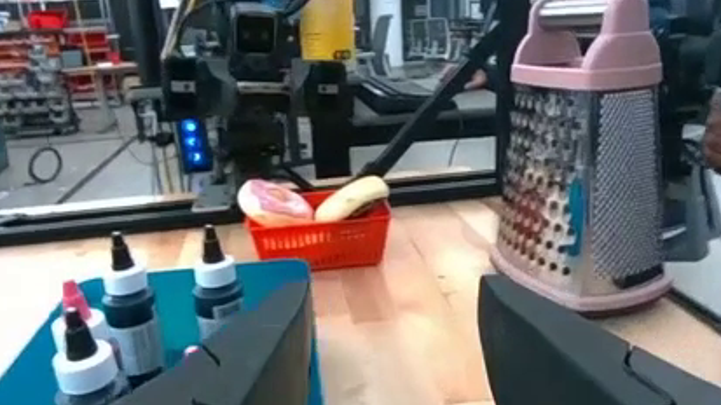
> what sideways move puts the gripper in line with the small bottle seen at 215,269?
My estimate is 9.9cm left.
> Please report the distance between the lens and the small bottle seen at 215,269.
38.0cm, roughly.
> how far in front of the tool tip is the nozzle seen at 119,250, along the approach
Estimated 24.7cm.
> You're trying to reach the grater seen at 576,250. Move left or right?
Right.
> You're trying to reach the nozzle seen at 119,250. Move left or right?
From what I can see, left.
> In the approach direction, what's the distance between the fingertips and the grater?
31.9cm.
